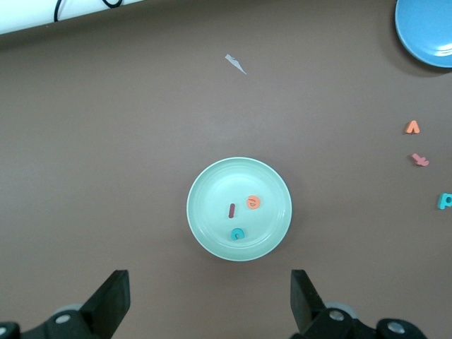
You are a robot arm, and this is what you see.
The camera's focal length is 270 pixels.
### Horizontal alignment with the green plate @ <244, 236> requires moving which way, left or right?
right

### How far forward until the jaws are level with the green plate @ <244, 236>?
36.3 centimetres

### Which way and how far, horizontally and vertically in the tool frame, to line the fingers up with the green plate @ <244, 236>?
right 4.0 centimetres, down 9.5 centimetres

